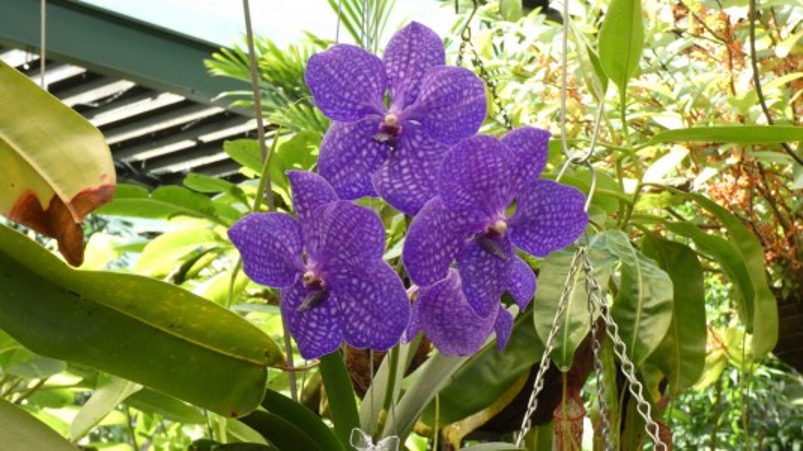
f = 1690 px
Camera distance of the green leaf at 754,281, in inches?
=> 46.7 in
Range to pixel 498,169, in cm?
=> 83.4 cm
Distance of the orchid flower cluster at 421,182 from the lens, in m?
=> 0.859 m
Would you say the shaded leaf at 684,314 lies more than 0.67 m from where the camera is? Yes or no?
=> Yes
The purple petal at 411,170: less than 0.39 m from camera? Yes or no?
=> No
